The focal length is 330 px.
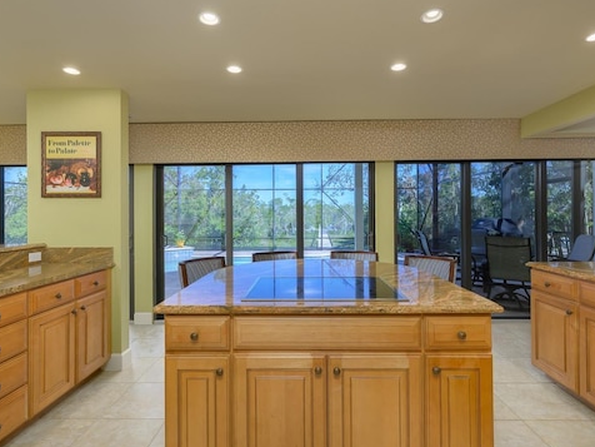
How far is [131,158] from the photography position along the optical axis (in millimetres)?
3929

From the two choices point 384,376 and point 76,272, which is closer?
point 384,376

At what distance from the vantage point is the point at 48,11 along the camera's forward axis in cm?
175

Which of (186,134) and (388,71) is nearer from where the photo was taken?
(388,71)

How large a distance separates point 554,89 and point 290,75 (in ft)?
7.85

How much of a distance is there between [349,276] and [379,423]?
0.85 m

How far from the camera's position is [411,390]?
1.42 metres

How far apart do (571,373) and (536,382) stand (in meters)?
0.42

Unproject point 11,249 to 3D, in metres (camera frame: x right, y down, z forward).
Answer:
(-2.18, 0.19, 2.52)

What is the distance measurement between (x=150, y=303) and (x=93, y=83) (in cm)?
262

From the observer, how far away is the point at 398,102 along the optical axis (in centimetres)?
320

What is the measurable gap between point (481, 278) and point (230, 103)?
3.68 meters

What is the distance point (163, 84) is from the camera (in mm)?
2734

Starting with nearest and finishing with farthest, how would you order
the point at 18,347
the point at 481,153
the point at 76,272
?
1. the point at 18,347
2. the point at 76,272
3. the point at 481,153

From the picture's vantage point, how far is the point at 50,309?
2.17 metres

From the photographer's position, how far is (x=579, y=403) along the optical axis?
232 centimetres

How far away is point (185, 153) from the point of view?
12.7ft

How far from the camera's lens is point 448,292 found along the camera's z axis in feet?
5.32

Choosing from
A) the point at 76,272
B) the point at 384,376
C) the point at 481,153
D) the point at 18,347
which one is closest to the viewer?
the point at 384,376

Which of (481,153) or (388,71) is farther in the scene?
(481,153)

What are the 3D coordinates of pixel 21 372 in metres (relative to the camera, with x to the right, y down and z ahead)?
(-1.61, 0.87, 1.97)

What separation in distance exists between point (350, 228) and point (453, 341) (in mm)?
2820

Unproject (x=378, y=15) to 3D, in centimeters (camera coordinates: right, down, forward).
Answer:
(45, -117, 177)
